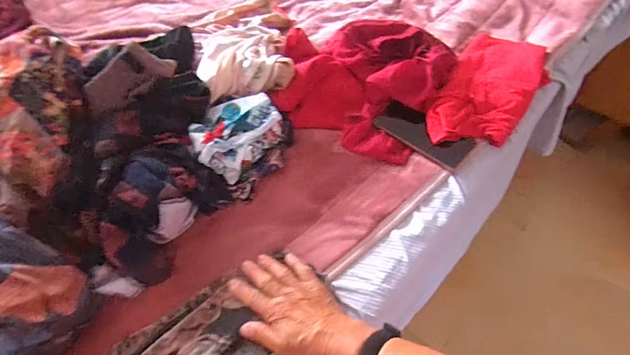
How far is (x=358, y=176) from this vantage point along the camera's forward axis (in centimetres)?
58.8

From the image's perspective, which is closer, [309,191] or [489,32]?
[309,191]

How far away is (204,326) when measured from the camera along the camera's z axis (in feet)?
1.50

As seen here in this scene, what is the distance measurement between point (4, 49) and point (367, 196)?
1.915 feet

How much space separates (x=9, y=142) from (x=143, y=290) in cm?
26.6

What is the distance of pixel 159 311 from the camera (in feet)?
1.60

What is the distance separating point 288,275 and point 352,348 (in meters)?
0.14

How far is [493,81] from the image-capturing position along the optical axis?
0.67m

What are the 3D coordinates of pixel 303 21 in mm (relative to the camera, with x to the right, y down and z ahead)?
(-29, -387, 882)

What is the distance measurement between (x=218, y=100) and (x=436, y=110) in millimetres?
385

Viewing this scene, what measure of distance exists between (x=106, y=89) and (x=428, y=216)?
0.54 m

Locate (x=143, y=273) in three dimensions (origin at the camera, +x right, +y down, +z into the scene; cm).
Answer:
(-24.3, 13.6, 50.3)

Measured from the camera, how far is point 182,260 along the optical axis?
0.52 meters

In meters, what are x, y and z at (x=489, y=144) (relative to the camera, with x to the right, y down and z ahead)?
(0.293, -0.055, 0.599)

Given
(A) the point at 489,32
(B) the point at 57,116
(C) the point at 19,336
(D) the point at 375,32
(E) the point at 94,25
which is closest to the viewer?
(C) the point at 19,336

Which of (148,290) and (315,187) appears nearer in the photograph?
(148,290)

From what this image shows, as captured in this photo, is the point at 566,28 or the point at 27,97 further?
the point at 566,28

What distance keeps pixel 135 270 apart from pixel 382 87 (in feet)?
1.63

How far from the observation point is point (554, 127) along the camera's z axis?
784 millimetres

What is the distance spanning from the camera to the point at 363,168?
596mm

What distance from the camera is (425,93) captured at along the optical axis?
2.066 ft

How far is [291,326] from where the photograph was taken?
16.65 inches

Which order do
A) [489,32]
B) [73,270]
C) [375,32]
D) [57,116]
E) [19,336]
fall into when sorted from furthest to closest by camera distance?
[489,32] > [375,32] > [57,116] > [73,270] > [19,336]
